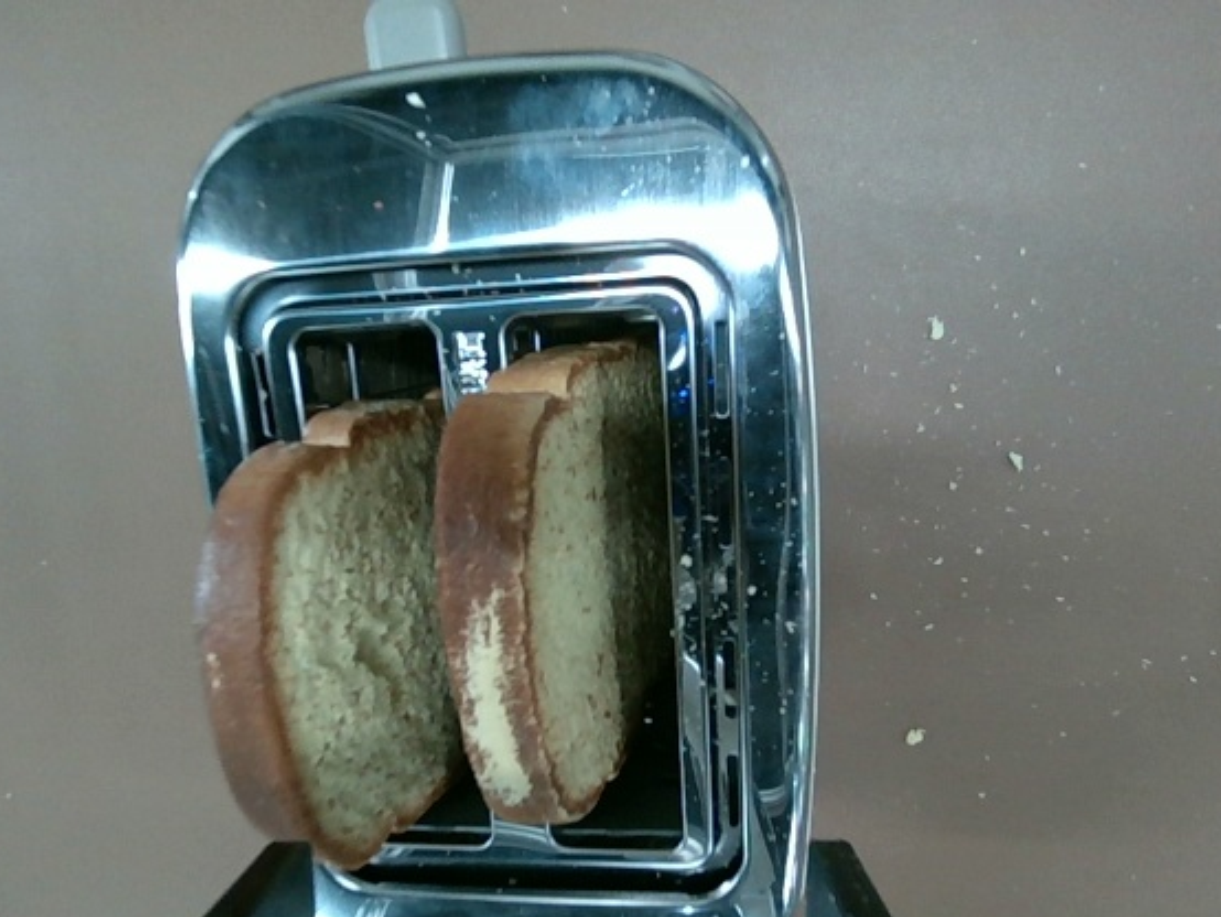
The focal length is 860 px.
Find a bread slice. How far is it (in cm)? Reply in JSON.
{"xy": [552, 472], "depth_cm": 17.5}
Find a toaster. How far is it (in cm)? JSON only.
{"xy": [404, 230], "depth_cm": 19.0}
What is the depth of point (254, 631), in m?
0.170
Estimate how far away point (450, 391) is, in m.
0.200
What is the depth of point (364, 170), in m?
0.188
